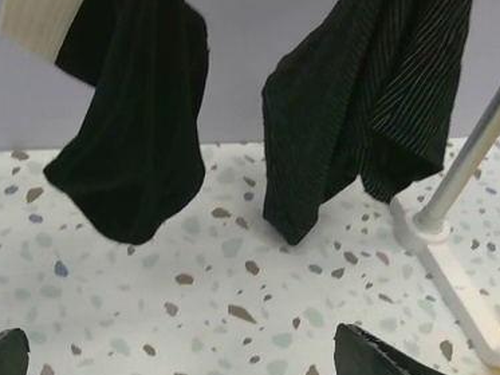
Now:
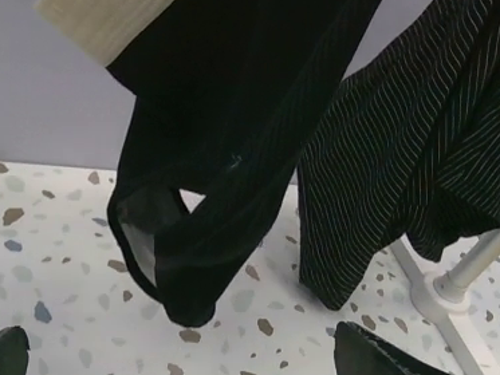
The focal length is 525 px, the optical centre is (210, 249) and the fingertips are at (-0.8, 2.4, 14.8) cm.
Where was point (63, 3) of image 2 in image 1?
[13, 24]
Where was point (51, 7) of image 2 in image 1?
[7, 28]
